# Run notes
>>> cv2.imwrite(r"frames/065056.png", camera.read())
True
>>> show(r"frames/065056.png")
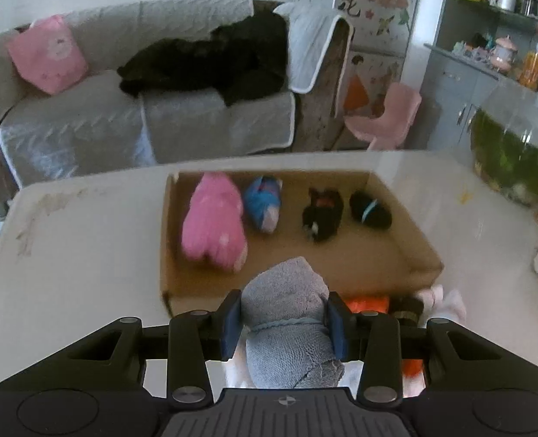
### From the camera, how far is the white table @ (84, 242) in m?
Roughly 0.411 metres.

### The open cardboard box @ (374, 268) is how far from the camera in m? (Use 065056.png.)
Roughly 0.415 metres.

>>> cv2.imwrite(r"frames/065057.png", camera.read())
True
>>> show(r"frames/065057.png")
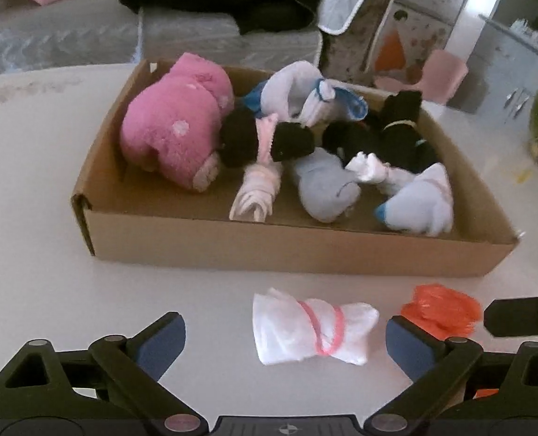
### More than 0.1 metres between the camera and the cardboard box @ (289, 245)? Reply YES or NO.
YES.

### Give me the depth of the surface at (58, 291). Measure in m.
Roughly 0.189 metres.

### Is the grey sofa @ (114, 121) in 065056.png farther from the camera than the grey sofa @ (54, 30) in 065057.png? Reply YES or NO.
YES.

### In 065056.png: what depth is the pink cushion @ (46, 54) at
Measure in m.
Roughly 1.041 metres.

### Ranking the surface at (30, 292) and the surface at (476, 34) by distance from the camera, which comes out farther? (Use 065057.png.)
The surface at (476, 34).

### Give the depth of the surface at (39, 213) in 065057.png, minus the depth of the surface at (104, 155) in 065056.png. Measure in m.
-0.859 metres.

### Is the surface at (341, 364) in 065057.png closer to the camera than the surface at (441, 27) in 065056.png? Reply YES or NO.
YES.

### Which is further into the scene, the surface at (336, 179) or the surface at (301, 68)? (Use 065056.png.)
The surface at (301, 68).

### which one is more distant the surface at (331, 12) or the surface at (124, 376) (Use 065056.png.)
The surface at (331, 12).

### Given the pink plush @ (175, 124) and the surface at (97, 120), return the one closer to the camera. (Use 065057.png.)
The pink plush @ (175, 124).

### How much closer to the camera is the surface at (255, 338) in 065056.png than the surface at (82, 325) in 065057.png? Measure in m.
0.045 metres.

